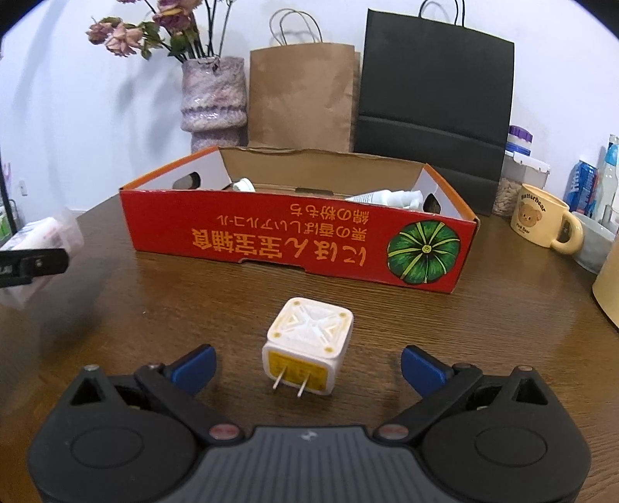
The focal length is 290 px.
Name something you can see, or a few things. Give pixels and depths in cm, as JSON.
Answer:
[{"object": "yellow mug", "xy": [540, 221], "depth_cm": 33.1}, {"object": "red carton", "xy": [302, 244], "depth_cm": 23.0}, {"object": "white plug", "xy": [308, 346], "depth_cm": 13.8}]

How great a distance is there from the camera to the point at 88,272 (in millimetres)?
236

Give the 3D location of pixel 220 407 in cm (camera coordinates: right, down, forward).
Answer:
(-4.9, 7.0, 14.0)

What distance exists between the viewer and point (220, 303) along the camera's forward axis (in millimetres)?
211

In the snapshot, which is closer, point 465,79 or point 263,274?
point 263,274

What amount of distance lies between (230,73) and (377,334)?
1.649 feet

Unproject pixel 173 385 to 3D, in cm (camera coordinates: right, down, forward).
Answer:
(-4.1, 3.1, 7.4)

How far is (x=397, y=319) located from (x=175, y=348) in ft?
0.52

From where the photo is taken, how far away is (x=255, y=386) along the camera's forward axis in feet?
0.50

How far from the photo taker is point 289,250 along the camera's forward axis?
236 millimetres

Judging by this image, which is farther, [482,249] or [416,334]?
[482,249]

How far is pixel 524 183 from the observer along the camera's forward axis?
383mm

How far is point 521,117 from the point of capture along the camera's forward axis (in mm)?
397

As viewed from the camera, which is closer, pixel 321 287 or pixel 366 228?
pixel 366 228

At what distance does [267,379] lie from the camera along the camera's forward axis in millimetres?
158

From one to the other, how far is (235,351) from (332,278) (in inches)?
4.17

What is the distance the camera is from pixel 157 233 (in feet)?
0.82

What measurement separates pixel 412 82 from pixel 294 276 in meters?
0.36
